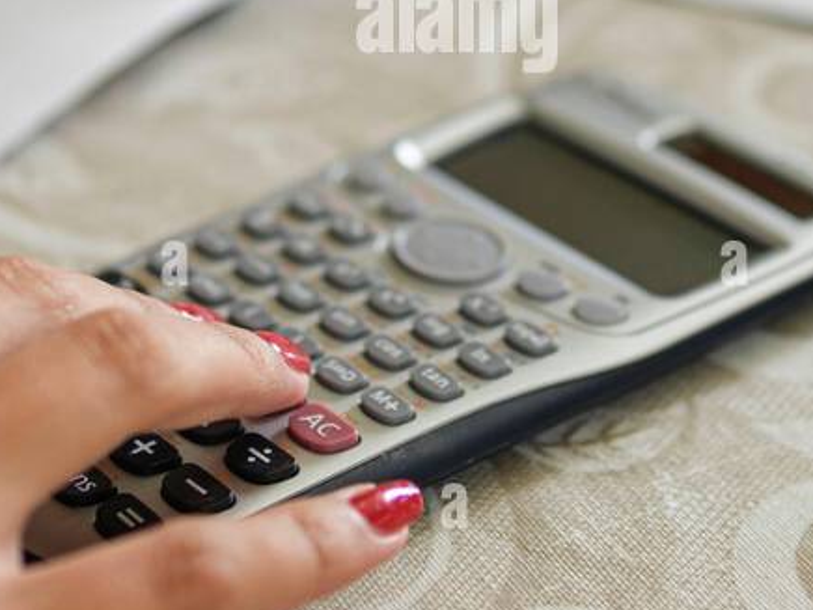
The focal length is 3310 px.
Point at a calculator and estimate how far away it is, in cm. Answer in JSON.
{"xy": [474, 293], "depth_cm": 48.3}
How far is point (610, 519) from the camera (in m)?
0.459
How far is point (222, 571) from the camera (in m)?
0.415
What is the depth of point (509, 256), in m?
0.492
